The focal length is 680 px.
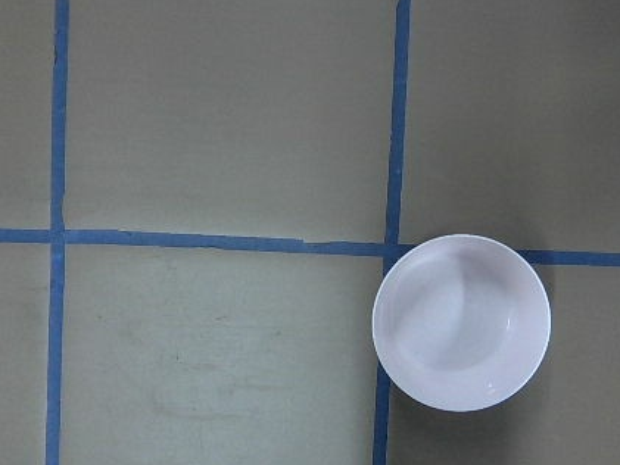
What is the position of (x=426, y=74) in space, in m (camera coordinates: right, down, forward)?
(0.084, -0.114, 0.490)

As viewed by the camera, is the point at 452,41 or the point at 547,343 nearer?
the point at 547,343

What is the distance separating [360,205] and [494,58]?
0.143 m

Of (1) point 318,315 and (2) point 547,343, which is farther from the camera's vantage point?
(1) point 318,315

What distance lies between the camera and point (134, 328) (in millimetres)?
509

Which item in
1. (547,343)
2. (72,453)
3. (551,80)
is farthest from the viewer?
(72,453)

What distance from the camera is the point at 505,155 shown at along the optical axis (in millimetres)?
489

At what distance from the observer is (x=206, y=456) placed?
511 millimetres

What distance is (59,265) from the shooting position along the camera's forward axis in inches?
20.09

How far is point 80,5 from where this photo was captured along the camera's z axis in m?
0.501

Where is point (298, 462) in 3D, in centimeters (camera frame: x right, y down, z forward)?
(-0.9, 17.2, 50.7)

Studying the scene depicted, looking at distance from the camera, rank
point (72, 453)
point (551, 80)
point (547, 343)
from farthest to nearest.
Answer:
1. point (72, 453)
2. point (551, 80)
3. point (547, 343)

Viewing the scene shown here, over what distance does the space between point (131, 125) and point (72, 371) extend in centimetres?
18.5

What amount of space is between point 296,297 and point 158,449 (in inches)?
6.03

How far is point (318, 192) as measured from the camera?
49.8cm

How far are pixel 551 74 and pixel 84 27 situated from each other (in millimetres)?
336

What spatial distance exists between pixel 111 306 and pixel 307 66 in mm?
225

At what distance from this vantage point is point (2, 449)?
519mm

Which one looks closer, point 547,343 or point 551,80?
point 547,343

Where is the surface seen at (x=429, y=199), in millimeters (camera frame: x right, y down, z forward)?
(87, -24, 493)

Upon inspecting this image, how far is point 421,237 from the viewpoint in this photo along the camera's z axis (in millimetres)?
495

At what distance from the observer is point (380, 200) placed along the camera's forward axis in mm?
495

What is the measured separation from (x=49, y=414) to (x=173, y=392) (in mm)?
93
